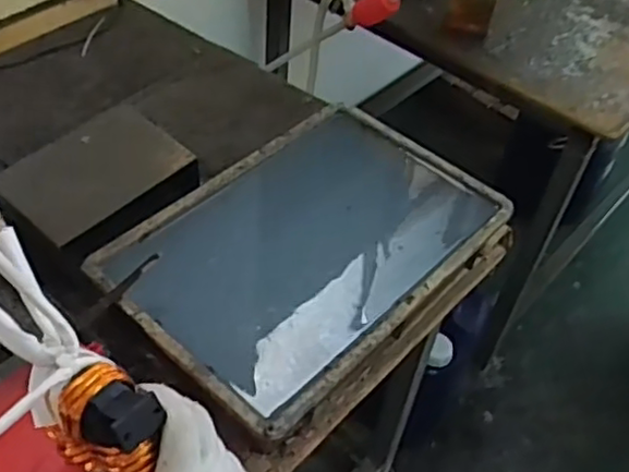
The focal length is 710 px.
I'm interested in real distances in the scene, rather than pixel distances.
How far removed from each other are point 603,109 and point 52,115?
87.3cm

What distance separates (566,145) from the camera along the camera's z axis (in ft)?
4.052

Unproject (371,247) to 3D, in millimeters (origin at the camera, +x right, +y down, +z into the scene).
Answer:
(64, 14, 804)

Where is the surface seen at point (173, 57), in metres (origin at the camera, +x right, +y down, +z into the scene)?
(-0.229, -0.291, 1.155)

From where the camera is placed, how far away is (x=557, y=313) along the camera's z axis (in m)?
1.730

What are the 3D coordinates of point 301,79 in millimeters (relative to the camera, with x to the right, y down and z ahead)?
(-30, -351, 1593)

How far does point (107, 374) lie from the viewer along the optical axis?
1.525ft

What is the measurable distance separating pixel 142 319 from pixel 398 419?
2.152 ft

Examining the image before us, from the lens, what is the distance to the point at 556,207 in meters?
1.292

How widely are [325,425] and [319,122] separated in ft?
1.365

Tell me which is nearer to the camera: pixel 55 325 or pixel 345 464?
pixel 55 325

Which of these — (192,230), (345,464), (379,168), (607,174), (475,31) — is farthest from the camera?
(607,174)

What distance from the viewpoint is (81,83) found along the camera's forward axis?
1120 millimetres

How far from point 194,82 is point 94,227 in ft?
1.368

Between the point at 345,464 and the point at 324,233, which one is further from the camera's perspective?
the point at 345,464

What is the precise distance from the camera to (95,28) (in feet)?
3.920

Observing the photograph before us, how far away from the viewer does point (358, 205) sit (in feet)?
2.801

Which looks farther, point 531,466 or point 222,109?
point 531,466

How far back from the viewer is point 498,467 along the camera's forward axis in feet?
5.038

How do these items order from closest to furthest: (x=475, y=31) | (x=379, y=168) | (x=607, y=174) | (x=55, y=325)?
(x=55, y=325), (x=379, y=168), (x=475, y=31), (x=607, y=174)

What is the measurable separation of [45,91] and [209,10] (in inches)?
20.60

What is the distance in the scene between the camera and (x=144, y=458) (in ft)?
1.492

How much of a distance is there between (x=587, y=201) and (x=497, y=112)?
0.495 meters
